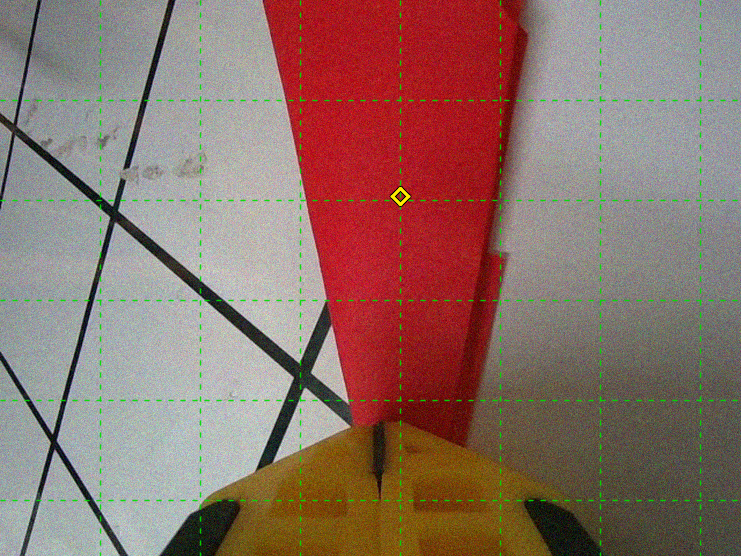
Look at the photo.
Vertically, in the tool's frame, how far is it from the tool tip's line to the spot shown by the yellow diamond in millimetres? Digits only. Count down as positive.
-46
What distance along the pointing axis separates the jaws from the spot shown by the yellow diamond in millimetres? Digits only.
24
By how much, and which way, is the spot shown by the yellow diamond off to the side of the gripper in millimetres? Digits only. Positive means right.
4
